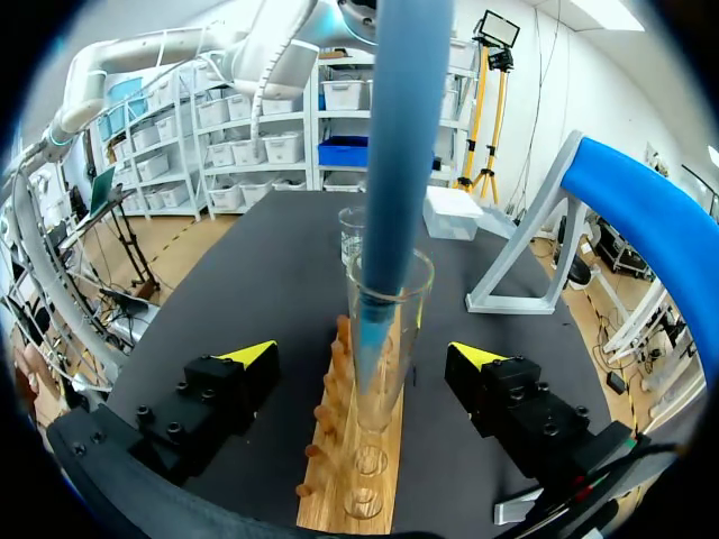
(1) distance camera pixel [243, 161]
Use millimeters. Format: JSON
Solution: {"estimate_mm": 1728}
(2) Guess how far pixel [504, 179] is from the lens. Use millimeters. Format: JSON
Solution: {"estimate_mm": 2021}
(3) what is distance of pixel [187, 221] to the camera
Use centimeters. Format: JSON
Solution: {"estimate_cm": 208.4}
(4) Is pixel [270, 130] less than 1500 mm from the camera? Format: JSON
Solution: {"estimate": false}
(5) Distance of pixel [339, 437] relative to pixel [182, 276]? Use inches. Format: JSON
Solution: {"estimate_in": 72.4}
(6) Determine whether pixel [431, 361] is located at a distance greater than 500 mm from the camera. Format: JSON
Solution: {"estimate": false}
